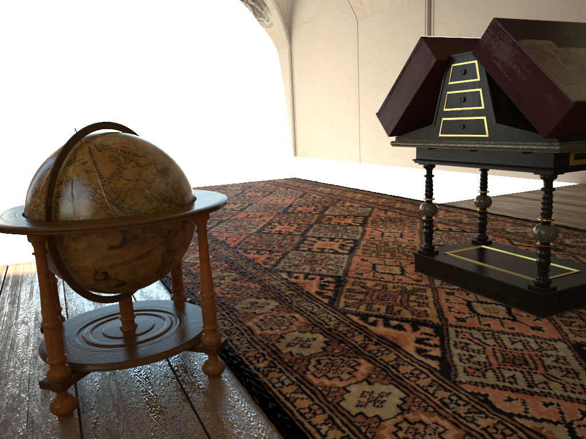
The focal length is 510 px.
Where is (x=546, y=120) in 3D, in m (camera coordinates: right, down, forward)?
(1.47, -0.63, 2.93)

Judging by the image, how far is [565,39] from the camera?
3.26 metres

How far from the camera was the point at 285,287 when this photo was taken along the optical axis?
4277 mm

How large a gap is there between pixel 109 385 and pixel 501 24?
10.4 ft

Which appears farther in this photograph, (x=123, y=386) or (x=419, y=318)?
(x=419, y=318)

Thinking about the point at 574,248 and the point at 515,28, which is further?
the point at 574,248

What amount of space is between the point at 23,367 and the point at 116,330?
2.20 ft

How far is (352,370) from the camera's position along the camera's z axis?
282cm

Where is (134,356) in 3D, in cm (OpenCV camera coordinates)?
(-82, 66, 263)

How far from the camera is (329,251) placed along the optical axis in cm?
536

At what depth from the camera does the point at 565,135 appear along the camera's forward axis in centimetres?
301

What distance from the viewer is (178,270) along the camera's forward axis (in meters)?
3.47

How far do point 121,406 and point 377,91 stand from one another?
13.4 metres

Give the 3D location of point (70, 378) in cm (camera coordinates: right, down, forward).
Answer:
(-110, 74, 250)

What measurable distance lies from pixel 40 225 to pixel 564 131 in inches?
114

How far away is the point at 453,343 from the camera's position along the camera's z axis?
3093mm

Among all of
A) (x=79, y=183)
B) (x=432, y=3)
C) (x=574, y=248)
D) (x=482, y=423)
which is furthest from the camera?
(x=432, y=3)

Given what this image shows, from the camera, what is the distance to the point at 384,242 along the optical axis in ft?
18.5

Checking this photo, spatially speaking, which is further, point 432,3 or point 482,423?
point 432,3

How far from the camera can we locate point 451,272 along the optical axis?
4134 mm

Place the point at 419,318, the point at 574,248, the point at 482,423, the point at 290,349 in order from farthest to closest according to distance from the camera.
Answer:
1. the point at 574,248
2. the point at 419,318
3. the point at 290,349
4. the point at 482,423

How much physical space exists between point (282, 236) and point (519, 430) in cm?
417

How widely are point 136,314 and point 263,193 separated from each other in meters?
6.85
